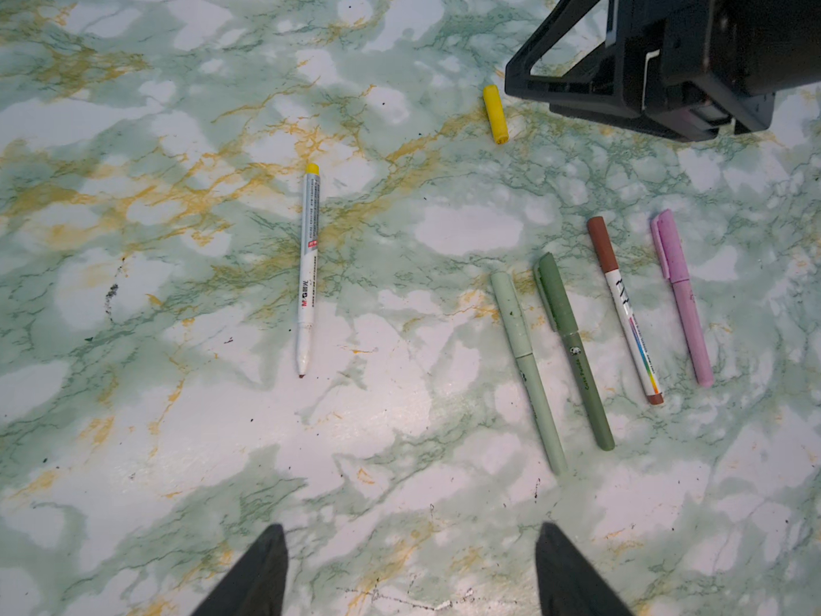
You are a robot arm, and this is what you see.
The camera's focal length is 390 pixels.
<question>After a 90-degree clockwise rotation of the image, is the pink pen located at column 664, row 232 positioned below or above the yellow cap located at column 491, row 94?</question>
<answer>Below.</answer>
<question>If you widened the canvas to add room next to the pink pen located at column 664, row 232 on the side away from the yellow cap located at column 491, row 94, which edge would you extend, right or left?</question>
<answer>Right.</answer>
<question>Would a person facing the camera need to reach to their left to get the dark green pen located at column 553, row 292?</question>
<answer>Yes.</answer>
